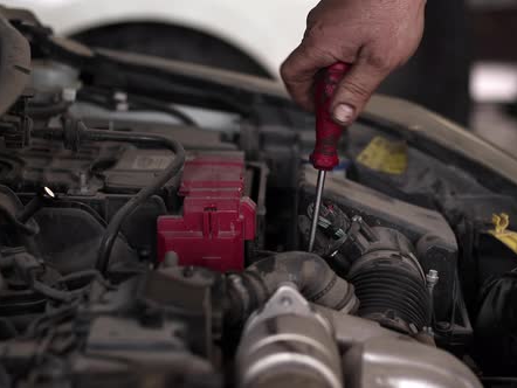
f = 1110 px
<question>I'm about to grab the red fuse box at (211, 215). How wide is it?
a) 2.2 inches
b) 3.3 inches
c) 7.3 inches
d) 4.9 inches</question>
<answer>b)</answer>
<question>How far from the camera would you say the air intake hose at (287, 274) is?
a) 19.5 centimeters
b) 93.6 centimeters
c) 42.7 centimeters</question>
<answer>b)</answer>
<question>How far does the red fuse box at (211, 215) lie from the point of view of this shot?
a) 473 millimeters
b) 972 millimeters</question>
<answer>b)</answer>
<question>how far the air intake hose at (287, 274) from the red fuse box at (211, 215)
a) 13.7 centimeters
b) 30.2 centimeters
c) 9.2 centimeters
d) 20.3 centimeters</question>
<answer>c)</answer>
